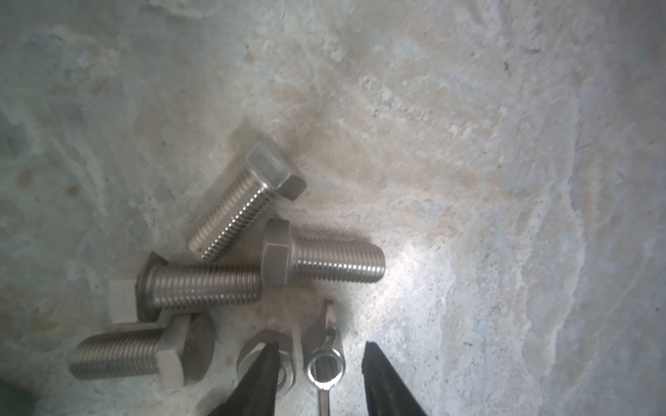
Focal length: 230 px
distance point x=490, y=49 to the silver wing nut seen at x=324, y=363 - 0.147 meters.
viewer distance to the silver wing nut seen at x=324, y=363 - 0.101 meters.
closer to camera (point x=153, y=365 vs point x=541, y=386) - Point x=153, y=365.
point x=483, y=313/point x=244, y=36 farther from lens - Point x=483, y=313.
measured depth of point x=81, y=54 - 0.087 meters.
